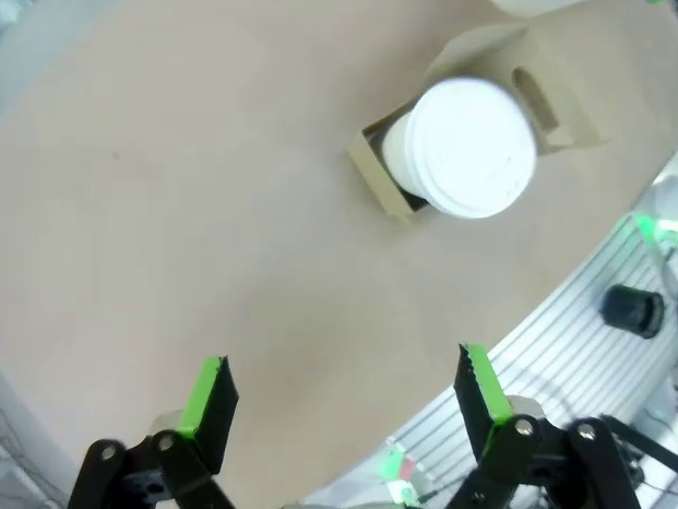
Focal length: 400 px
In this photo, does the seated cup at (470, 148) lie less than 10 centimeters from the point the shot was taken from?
No
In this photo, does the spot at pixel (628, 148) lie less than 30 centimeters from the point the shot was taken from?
No
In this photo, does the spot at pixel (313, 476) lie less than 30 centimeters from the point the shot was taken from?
No
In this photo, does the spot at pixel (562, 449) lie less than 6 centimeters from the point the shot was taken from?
No
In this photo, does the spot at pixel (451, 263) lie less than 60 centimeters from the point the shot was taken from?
Yes
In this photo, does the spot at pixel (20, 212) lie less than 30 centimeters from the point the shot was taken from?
No
